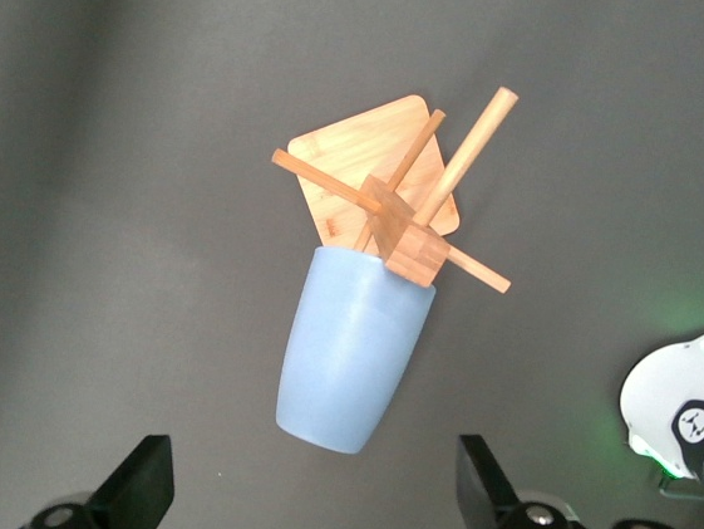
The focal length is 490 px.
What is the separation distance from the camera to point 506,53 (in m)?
0.536

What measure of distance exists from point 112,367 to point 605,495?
70.6cm

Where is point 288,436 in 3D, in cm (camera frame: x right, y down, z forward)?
(-8.8, 23.5, 65.2)

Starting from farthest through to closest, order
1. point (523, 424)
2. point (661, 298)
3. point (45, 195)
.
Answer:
1. point (523, 424)
2. point (661, 298)
3. point (45, 195)

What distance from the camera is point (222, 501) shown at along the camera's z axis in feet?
2.222

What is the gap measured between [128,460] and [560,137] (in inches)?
22.06

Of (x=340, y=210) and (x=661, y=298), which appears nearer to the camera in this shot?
(x=340, y=210)

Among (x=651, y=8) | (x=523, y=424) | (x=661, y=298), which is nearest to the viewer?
(x=651, y=8)

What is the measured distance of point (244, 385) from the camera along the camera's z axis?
0.631 meters

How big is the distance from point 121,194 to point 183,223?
79 millimetres

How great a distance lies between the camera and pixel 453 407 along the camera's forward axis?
64.6 centimetres

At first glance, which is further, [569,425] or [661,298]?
[569,425]

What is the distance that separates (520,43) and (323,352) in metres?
0.440

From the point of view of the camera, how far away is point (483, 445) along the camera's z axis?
5.52 inches

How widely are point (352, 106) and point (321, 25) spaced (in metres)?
0.088

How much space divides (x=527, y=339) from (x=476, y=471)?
1.755 feet

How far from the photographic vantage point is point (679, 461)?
21.71 inches

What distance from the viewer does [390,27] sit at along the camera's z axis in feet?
1.728

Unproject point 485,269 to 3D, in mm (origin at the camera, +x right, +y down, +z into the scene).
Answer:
(93, 4, 344)

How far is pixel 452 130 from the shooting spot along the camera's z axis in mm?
556

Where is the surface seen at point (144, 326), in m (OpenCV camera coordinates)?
(-0.264, 0.078, 0.607)

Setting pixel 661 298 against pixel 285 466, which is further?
pixel 285 466

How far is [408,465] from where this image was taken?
0.668 meters
